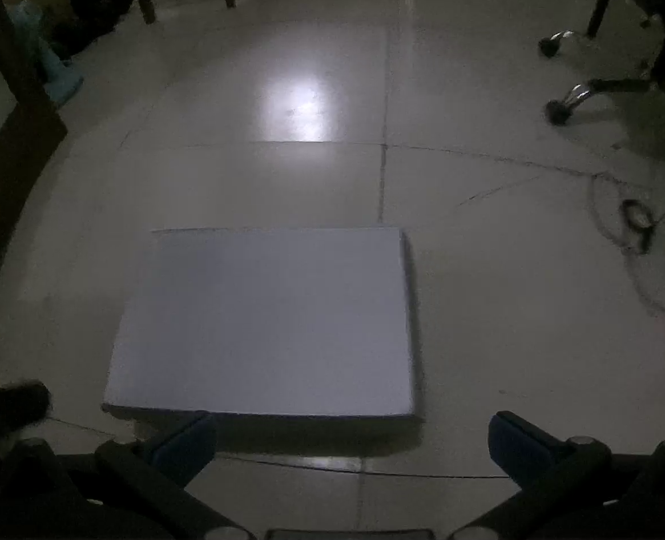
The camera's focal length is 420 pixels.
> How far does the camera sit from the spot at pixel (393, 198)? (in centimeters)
Around 78.2 centimeters
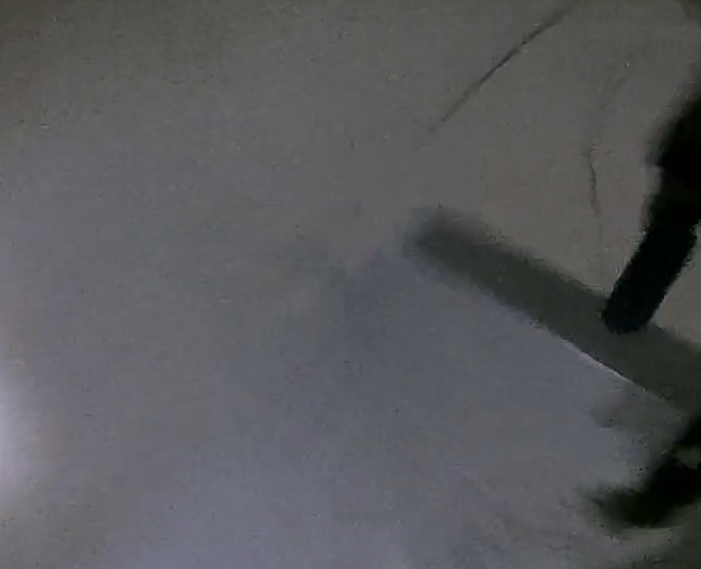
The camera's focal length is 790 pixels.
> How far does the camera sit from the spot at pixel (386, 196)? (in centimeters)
Around 53.9 centimeters
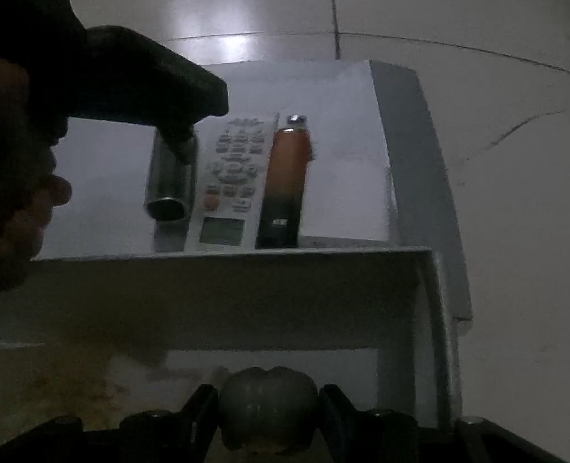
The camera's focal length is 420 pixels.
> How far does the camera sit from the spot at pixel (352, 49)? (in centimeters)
Around 39.8 centimeters
